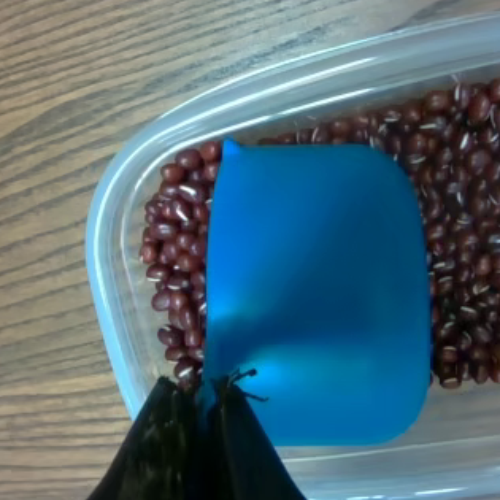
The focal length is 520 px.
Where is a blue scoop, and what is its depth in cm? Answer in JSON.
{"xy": [318, 280], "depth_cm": 10.8}
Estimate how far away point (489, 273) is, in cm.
15.8
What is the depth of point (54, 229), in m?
0.224
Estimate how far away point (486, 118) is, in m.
0.144
